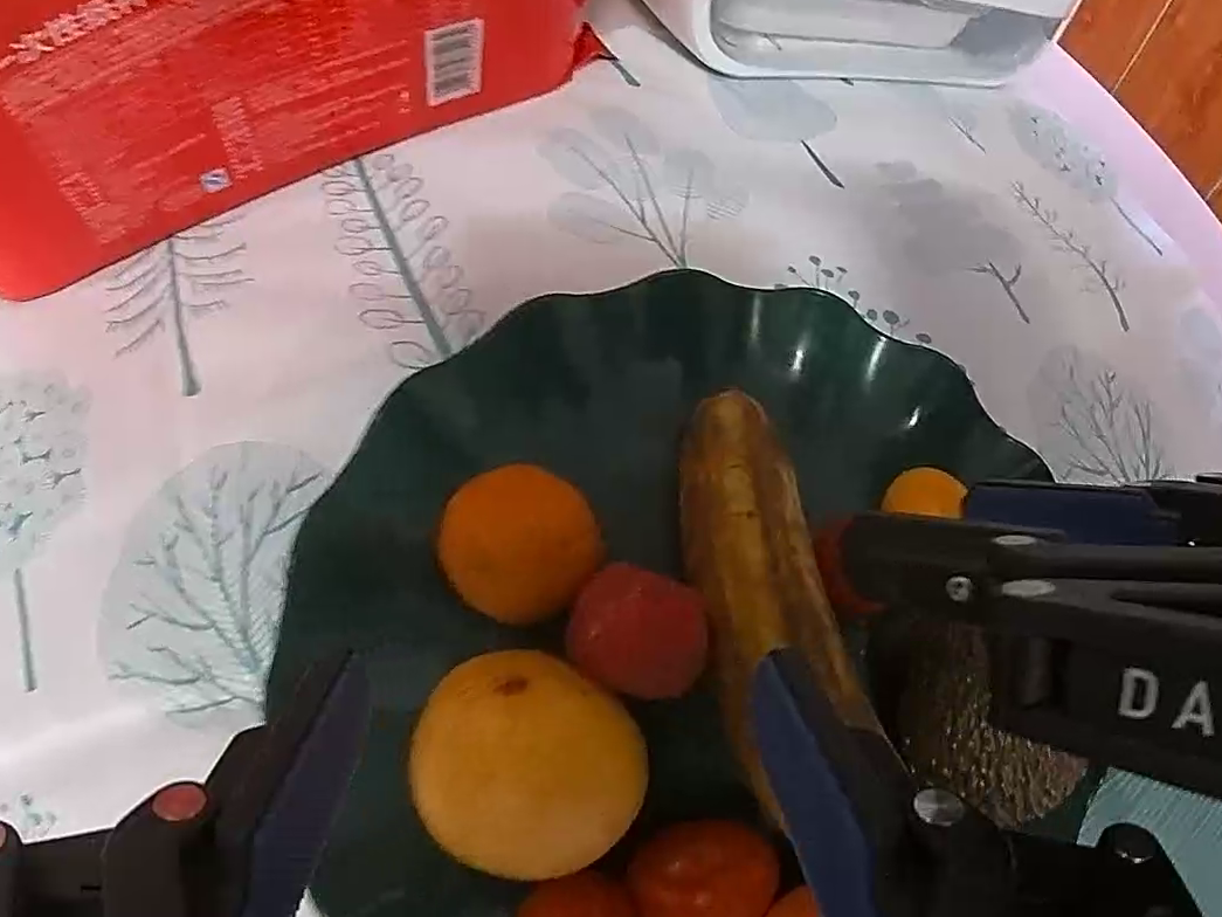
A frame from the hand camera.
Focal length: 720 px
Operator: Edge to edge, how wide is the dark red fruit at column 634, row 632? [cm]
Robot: About 3.3 cm.
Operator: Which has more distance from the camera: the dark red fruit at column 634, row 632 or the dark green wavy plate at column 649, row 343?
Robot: The dark green wavy plate.
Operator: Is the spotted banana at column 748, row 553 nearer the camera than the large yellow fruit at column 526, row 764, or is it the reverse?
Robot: The large yellow fruit.
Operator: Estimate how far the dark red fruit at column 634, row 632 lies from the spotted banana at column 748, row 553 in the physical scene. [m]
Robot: About 0.035 m.
